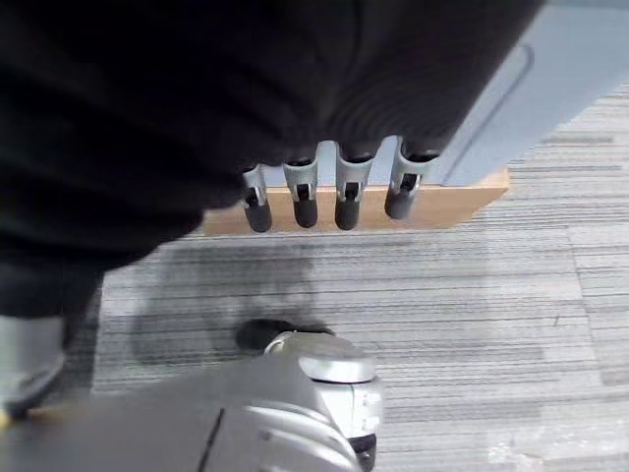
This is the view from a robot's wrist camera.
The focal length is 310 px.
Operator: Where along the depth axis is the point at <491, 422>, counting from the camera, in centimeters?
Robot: 54.6 cm.
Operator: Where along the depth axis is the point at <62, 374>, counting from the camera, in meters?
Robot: 0.538 m.
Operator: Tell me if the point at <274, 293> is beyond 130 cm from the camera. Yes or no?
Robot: No.
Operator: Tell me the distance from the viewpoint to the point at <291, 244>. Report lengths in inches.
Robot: 23.4 in.
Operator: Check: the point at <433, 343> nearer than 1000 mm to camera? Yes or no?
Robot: Yes.
